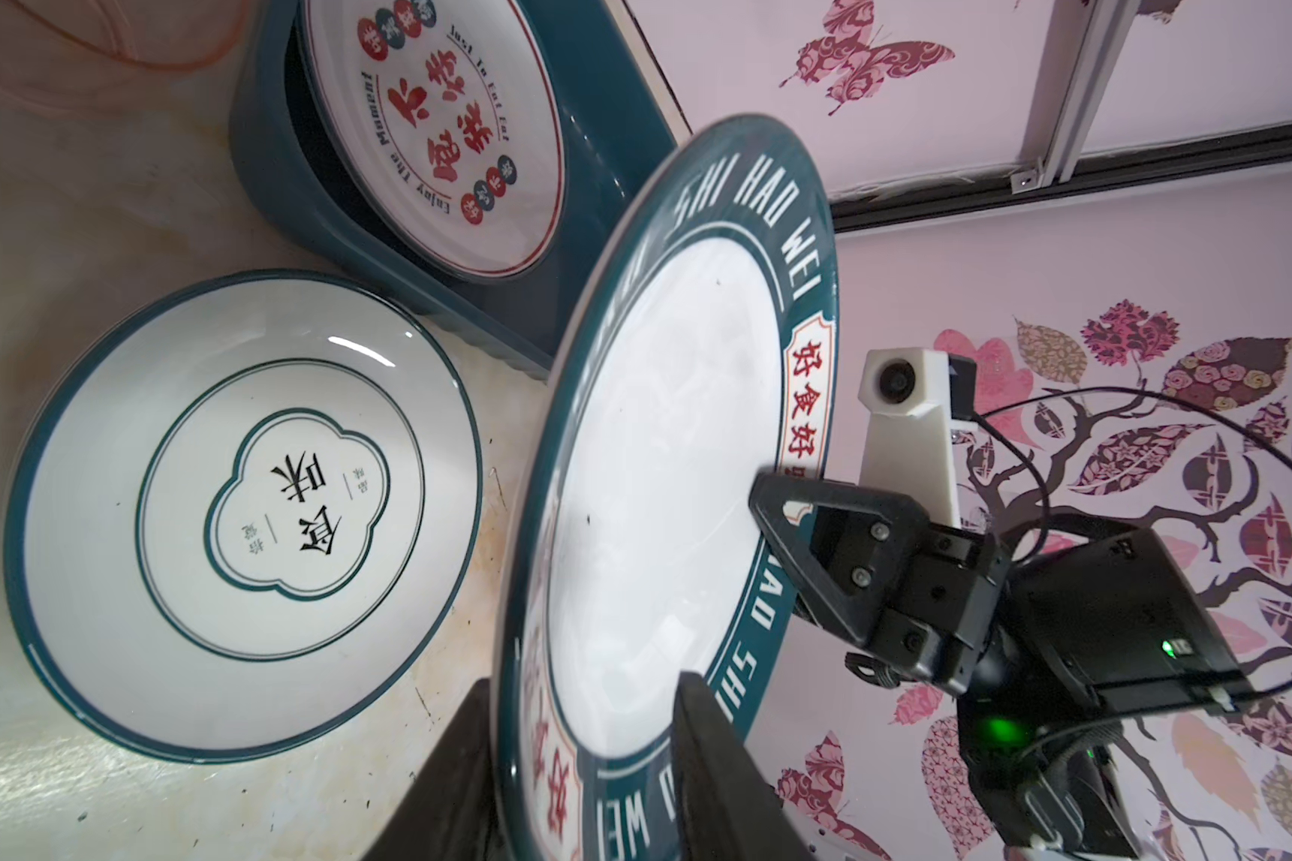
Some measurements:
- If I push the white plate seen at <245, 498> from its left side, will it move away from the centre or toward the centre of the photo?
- toward the centre
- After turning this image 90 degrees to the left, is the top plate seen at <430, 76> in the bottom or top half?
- bottom
